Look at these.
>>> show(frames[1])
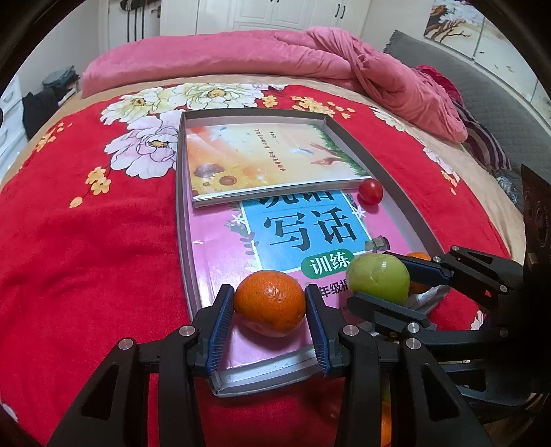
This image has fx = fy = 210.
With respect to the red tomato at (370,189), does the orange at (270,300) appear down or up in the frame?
down

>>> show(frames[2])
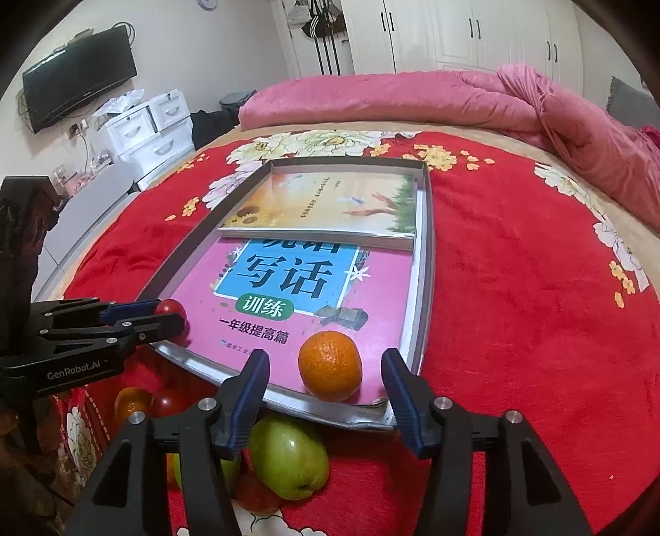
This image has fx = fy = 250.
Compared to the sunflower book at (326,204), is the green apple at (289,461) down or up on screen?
down

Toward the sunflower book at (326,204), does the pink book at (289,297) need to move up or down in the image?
up

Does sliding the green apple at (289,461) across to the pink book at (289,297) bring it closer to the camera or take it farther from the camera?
farther

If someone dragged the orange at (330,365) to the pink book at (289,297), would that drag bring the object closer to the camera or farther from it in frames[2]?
farther

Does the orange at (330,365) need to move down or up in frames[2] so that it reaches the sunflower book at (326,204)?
up

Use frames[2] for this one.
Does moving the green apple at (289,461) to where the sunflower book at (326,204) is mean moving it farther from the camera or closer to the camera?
farther

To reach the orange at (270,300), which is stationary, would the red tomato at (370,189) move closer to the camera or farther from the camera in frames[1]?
closer

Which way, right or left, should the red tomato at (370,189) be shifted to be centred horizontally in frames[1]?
left

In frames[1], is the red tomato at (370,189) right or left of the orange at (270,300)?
right

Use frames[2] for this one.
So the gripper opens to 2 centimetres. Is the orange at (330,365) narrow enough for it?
no

